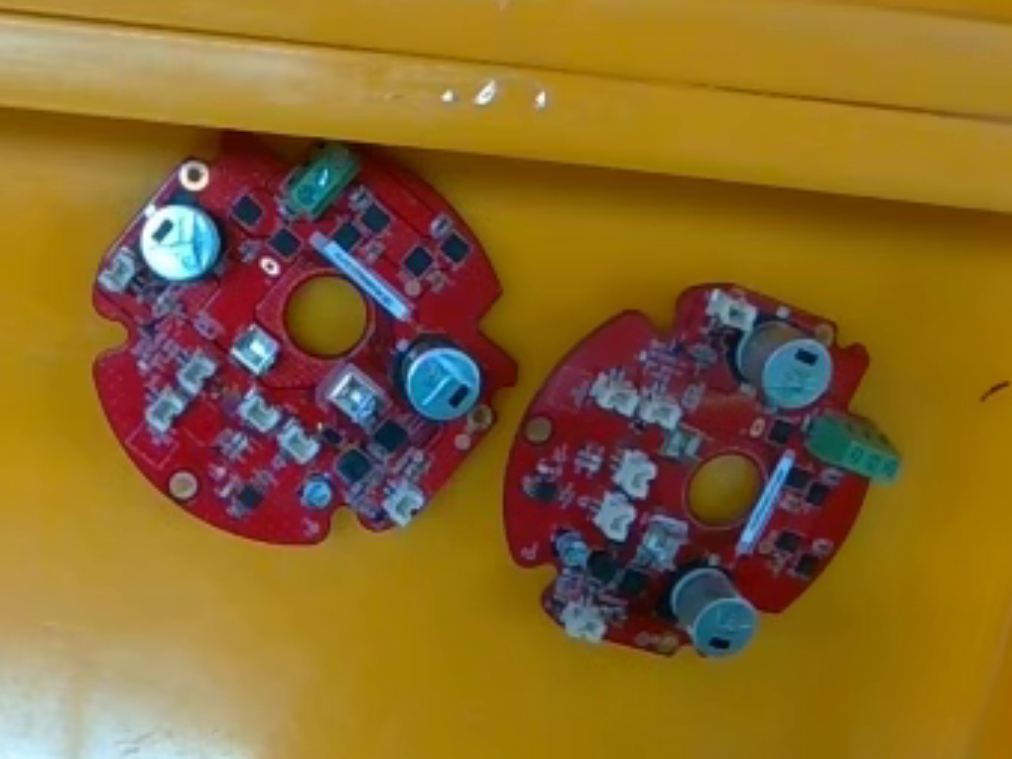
From the viewpoint of someone looking back toward the camera, is the round red circuit board at (206, 382) on their left or right?
right
Which way, left or right, should the robot turn its wrist to bring the round red circuit board at (206, 382) to the middle of the picture?
left
